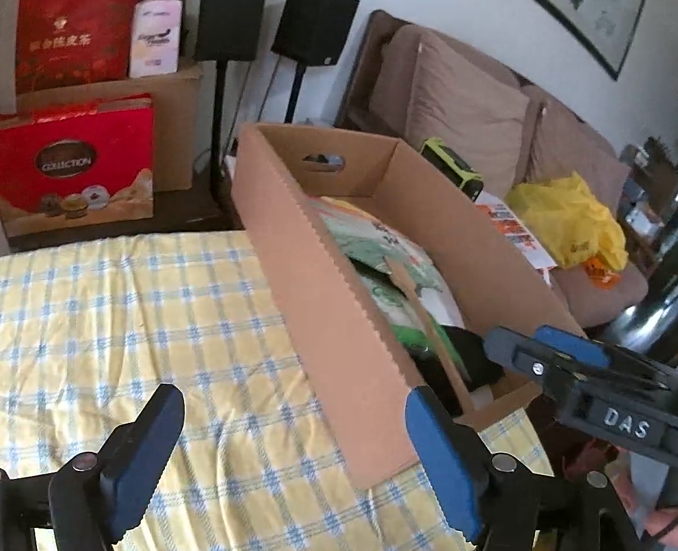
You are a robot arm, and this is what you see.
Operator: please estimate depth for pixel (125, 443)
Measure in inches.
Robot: 2.8 inches
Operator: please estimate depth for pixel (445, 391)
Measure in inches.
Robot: 9.9 inches
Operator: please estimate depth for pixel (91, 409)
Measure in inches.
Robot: 8.3 inches
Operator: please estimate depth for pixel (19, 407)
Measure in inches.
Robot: 7.2 inches
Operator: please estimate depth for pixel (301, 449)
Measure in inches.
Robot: 9.9 inches
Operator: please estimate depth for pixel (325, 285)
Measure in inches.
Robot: 10.1 inches
